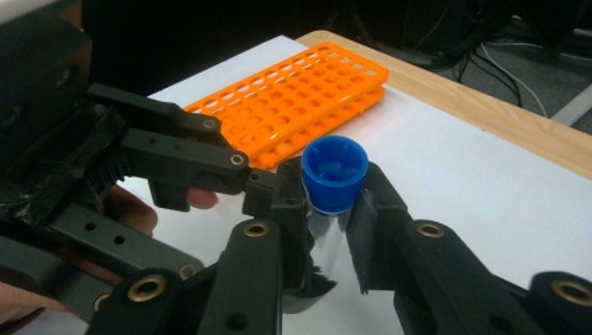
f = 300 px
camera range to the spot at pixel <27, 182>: 9.6cm
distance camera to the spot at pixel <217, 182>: 13.2cm
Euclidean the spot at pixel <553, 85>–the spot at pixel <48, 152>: 181.7cm
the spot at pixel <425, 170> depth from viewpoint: 32.2cm
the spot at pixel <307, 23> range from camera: 146.9cm
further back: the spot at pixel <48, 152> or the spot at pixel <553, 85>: the spot at pixel <553, 85>
